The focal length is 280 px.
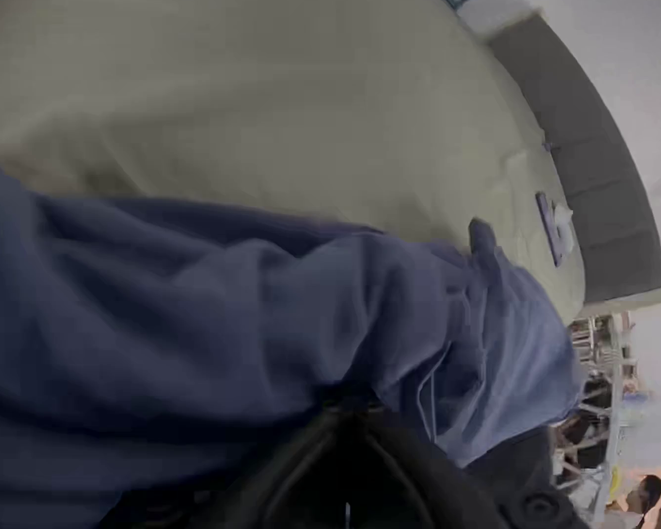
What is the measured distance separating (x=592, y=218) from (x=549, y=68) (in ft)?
1.861

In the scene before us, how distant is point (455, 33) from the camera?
1.344 ft

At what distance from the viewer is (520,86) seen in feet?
2.311

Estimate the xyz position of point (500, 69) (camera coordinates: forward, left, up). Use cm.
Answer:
(63.4, -52.2, 62.7)

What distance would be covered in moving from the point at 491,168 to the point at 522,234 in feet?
0.353

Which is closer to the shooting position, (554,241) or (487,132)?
(487,132)

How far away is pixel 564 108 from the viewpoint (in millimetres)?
592

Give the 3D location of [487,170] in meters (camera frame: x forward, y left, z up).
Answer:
(0.279, -0.180, 0.110)

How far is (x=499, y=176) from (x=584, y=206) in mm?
582

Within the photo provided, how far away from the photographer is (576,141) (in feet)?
1.878

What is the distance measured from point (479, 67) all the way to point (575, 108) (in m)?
0.498

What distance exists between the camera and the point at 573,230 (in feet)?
1.936

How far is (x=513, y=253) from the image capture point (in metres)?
0.277

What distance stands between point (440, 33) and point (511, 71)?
2.333 ft

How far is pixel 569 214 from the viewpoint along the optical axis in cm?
53.3

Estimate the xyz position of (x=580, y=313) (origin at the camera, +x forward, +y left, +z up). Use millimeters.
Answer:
(589, -729, -140)

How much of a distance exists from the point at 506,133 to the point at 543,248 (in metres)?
0.215

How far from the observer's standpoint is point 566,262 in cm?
50.9

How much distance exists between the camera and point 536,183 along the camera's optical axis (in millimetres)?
475
